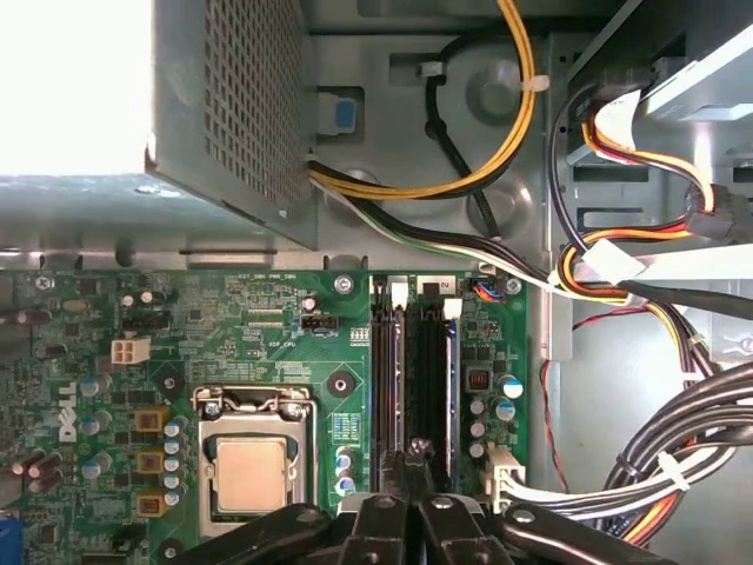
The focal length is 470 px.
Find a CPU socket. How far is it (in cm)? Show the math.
Pixel: (257, 430)
Edges: (199, 461), (317, 456)
Span in pixels = √((317 - 199)² + (461 - 456)²) = 118 px
True span ≈ 5.0 cm
Distance from the camera = focal length · true span / span in pixels = 470 · 5.0 / 118 = 19.9 cm
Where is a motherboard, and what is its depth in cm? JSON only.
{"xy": [181, 405], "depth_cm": 20.2}
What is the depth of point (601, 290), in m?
0.179
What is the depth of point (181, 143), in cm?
6.9
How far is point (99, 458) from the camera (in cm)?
20.2
